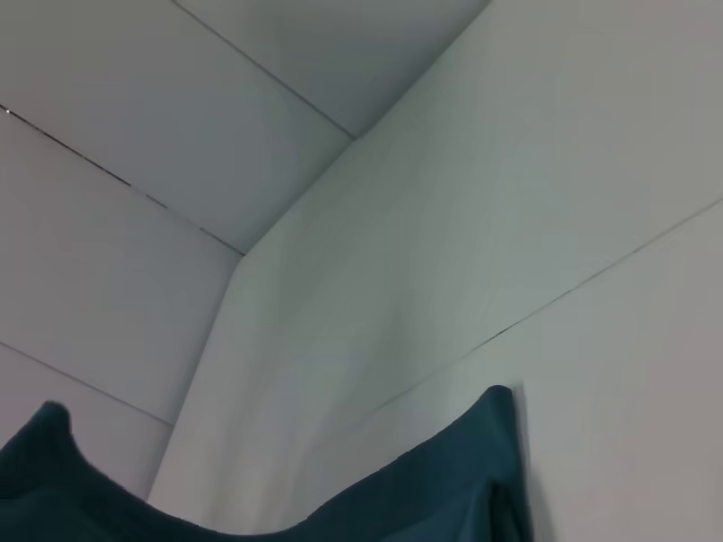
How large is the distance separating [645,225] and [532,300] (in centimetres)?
9.1

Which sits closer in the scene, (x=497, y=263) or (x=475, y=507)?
(x=475, y=507)

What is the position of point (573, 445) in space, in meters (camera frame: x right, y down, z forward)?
(0.112, 0.094, 0.376)

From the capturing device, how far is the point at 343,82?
102.4 centimetres

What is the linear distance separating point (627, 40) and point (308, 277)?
1.659ft

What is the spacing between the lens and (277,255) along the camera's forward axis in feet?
3.68

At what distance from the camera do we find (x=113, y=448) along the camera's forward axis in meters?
1.02

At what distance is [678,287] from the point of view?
375 mm

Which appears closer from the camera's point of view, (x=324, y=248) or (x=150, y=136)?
(x=324, y=248)

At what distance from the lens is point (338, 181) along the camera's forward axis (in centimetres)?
105.6

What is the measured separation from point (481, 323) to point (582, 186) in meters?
0.12

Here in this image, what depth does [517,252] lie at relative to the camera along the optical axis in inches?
20.70

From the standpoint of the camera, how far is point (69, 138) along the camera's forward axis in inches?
45.61

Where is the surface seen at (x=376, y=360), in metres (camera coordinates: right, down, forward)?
(0.008, 0.080, 0.628)

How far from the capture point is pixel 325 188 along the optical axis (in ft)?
3.60

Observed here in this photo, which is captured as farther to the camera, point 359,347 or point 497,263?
point 359,347

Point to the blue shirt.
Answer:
[453,486]

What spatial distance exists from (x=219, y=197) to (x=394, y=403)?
759 mm
